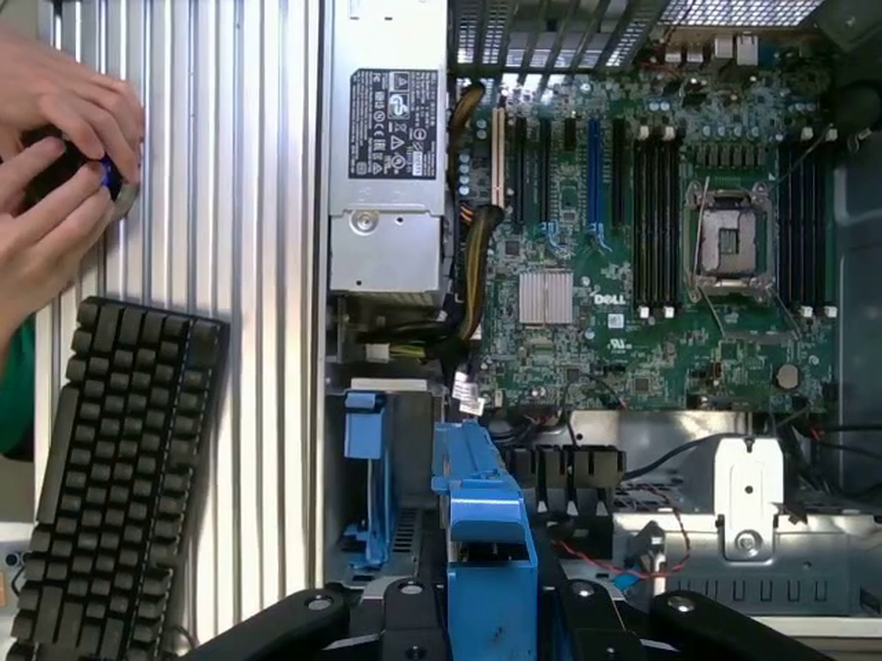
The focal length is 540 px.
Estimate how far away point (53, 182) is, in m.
0.439
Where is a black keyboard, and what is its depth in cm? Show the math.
Position in the image: (116, 484)
Opposite edges: (44, 476), (188, 505)
Size in pixels = √((188 − 44)² + (505 − 476)²) = 147 px
Actual size ≈ 12.0 cm
Distance from the camera = focal length × actual size ÷ size in pixels = 540 × 12.0 ÷ 147 = 44.1 cm
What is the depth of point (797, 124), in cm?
45.0
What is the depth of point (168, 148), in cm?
47.5
